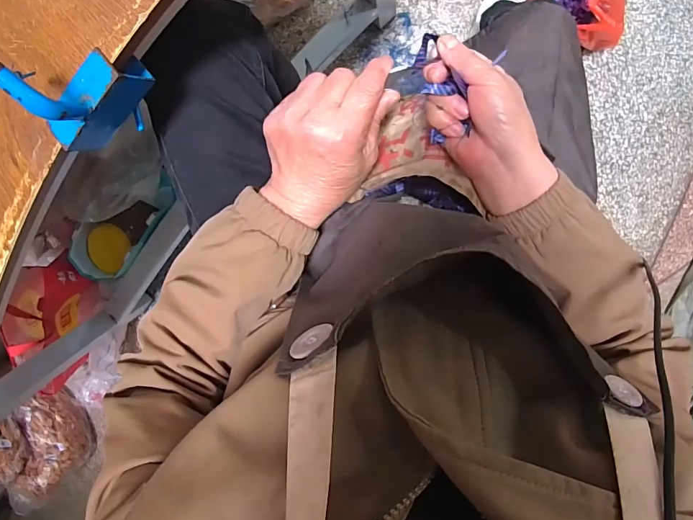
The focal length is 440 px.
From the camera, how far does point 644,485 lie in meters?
0.137

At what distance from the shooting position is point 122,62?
0.250m

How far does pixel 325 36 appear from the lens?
0.706 m

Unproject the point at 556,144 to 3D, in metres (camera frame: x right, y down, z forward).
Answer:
(0.213, -0.119, 0.405)

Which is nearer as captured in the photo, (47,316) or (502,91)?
(502,91)

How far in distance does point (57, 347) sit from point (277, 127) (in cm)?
81.2

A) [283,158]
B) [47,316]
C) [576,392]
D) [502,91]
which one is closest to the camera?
[576,392]

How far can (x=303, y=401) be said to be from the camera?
0.618 ft

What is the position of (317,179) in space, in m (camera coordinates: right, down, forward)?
(-0.021, -0.058, 0.315)

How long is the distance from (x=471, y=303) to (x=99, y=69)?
0.277 metres

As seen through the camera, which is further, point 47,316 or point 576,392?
point 47,316

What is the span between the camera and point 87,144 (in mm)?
273

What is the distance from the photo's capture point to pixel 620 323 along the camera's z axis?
0.298 m

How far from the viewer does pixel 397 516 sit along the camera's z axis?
0.474 ft

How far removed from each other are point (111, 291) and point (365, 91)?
0.893 metres

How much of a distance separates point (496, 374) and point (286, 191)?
0.207m

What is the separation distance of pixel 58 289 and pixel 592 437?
99.0cm

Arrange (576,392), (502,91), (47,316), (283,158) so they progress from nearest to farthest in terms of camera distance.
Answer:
1. (576,392)
2. (502,91)
3. (283,158)
4. (47,316)

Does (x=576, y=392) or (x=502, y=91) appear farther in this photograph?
(x=502, y=91)

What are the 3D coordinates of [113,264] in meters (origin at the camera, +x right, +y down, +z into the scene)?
(-0.481, 0.009, 0.822)

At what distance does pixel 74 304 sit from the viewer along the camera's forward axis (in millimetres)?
942

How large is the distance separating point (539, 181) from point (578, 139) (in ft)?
0.622

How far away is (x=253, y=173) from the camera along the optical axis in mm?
390
